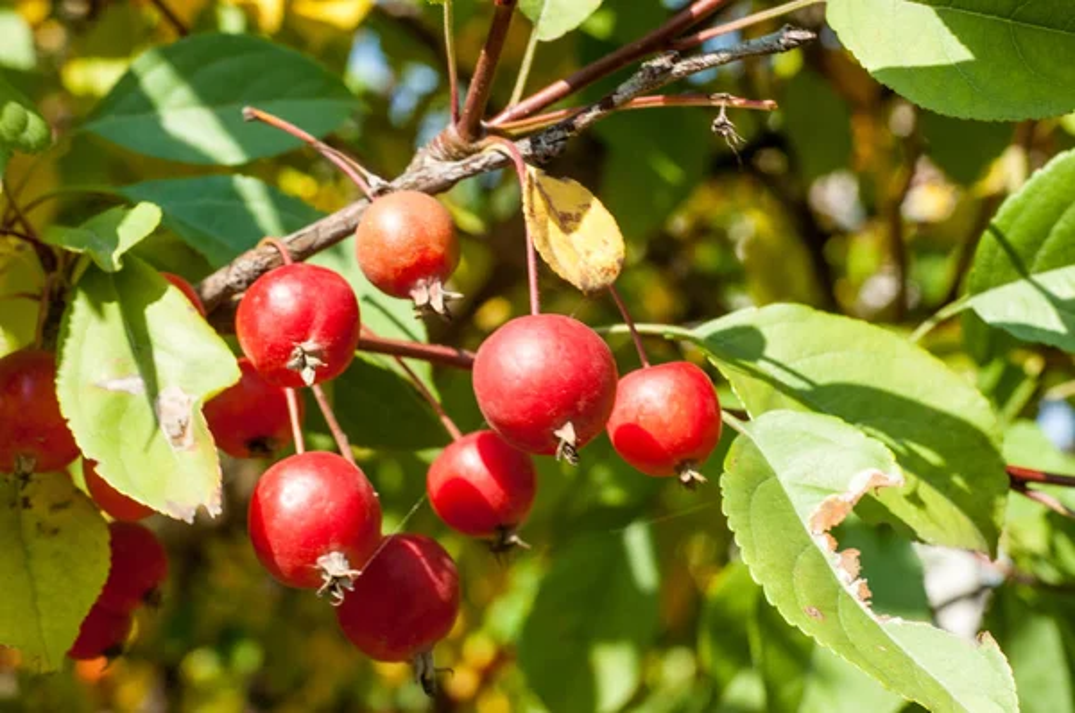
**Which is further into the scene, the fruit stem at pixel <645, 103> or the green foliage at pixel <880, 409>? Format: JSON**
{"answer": "green foliage"}

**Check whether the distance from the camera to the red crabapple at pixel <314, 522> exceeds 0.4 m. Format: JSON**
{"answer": false}

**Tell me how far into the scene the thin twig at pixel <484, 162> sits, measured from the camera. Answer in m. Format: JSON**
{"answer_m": 0.256}

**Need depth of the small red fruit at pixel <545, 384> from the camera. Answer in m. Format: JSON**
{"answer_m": 0.241}

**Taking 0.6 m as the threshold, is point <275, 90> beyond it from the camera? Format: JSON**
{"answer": false}

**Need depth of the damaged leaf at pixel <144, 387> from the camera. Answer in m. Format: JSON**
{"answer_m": 0.259}

